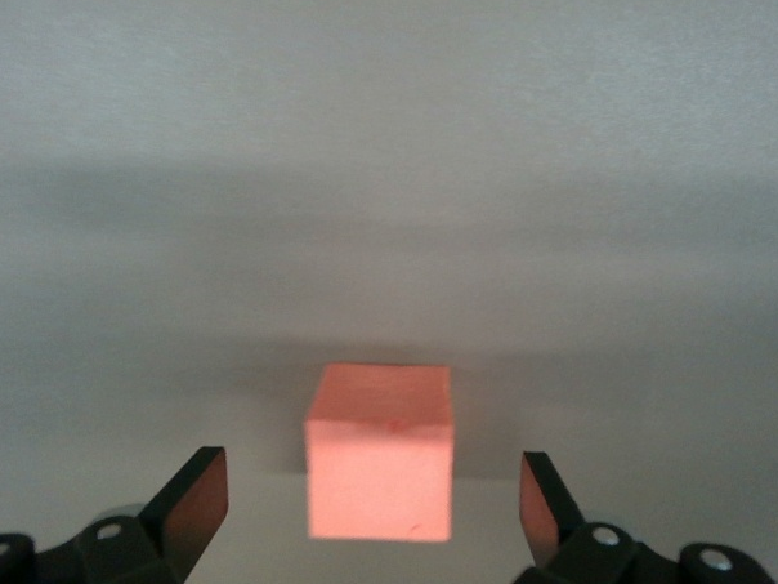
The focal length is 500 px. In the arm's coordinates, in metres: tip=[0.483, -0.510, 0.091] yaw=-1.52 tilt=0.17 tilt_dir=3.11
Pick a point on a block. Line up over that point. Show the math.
Block: at (380, 419)
Where the gripper would land: (382, 409)
Error right in the picture ≈ -0.001 m
Error up in the picture ≈ -0.002 m
Picture right, in the arm's axes = (cos(yaw), sin(yaw)) = (cos(-1.52), sin(-1.52)) = (0.051, -0.999)
Picture up, in the arm's axes = (-sin(yaw), cos(yaw)) = (0.999, 0.051)
Move = error right × picture right + error up × picture up = -0.001 × (0.051, -0.999) + (-0.002) × (0.999, 0.051) = (-0.002, 0.001) m
Target = tip + move = (0.483, -0.510) + (-0.002, 0.001) = (0.481, -0.509) m
Length of the move = √((-0.002)² + 0.001²) = 0.002 m
Lined up before the move (within 0.02 m)? 0.002 < 0.02, so yes
